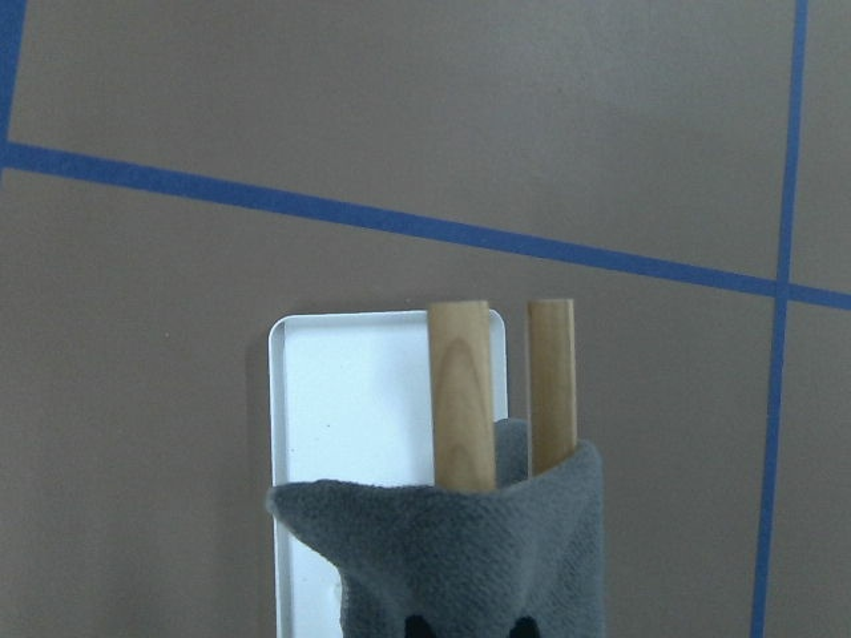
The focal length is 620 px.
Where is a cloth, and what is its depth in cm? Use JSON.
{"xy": [442, 564], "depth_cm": 11.5}
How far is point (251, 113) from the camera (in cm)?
25.7
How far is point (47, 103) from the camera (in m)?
0.231
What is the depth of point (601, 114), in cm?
32.0
